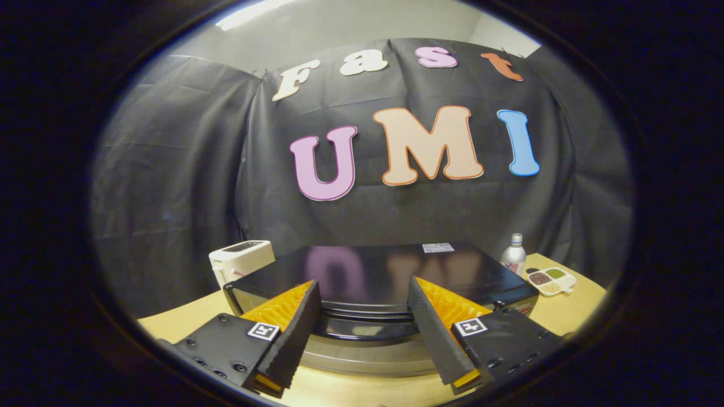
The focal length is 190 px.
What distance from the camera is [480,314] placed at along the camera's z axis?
0.075m

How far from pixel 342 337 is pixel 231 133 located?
3.343 feet

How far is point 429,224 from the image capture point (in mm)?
590

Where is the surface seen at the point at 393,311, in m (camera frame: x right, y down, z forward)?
(0.022, 0.094, 0.129)

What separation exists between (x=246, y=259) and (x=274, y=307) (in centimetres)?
42.7

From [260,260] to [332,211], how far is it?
327mm

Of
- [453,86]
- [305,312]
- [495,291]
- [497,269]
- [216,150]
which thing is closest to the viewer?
[305,312]

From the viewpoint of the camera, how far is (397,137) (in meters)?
0.570

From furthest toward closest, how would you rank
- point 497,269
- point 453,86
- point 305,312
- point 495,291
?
1. point 453,86
2. point 497,269
3. point 495,291
4. point 305,312

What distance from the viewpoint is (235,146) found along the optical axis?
68.7 cm

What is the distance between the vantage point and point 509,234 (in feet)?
1.718

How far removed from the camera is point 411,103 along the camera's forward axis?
1.795 feet

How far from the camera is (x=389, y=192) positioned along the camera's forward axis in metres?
0.610

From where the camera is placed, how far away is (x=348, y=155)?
628 mm

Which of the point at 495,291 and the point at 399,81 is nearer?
the point at 495,291

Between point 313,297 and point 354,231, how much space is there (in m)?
0.535

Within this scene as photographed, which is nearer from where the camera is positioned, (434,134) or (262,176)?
(434,134)

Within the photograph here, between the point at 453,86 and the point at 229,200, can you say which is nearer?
the point at 453,86

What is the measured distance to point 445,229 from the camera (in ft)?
1.902

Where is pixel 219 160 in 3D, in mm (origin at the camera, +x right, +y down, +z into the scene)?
(-675, -268, 618)

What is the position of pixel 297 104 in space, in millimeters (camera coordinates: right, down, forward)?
(-318, -561, 669)

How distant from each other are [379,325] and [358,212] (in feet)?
1.761

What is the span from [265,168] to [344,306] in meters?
0.796
